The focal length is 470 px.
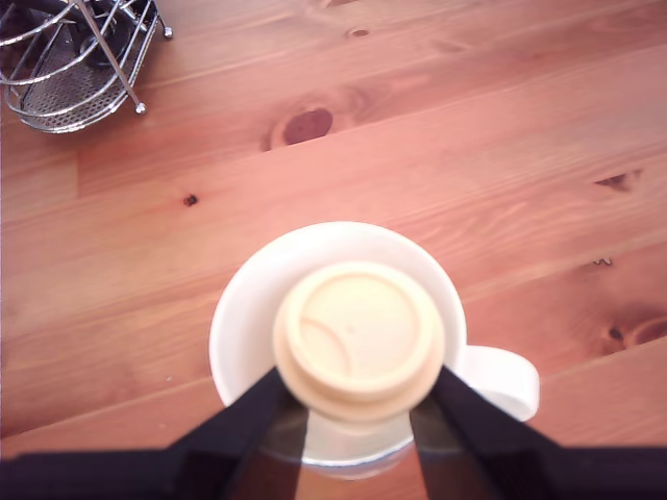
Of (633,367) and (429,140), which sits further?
(429,140)

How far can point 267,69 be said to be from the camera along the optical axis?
14.06 inches

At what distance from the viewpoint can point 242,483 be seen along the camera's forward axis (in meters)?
0.072

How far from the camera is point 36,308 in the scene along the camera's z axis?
0.261 meters

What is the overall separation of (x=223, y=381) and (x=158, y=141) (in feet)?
0.759

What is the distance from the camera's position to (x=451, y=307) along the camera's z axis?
0.154 meters

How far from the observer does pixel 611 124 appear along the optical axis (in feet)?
0.973

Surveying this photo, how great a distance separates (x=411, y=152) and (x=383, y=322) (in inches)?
8.47

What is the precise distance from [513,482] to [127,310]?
23.8 centimetres

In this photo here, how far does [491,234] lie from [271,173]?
139mm

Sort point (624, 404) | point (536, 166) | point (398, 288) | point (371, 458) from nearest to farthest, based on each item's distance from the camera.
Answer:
point (398, 288), point (371, 458), point (624, 404), point (536, 166)

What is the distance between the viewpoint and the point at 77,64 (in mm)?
298

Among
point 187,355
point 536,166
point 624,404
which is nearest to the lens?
point 624,404

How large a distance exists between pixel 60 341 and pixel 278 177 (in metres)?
0.152

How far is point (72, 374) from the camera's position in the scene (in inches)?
9.39

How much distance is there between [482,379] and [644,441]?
4.08 inches

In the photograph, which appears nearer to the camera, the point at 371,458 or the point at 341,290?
the point at 341,290

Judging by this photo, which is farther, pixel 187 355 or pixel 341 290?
pixel 187 355

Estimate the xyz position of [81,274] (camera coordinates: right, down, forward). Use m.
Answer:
(-0.146, 0.012, 0.271)

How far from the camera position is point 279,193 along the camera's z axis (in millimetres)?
291

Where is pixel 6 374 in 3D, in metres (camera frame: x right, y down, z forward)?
(-0.169, 0.062, 0.242)

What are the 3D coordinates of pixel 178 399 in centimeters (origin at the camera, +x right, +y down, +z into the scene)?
(-7.6, 7.0, 22.7)

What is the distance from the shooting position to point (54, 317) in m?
0.258
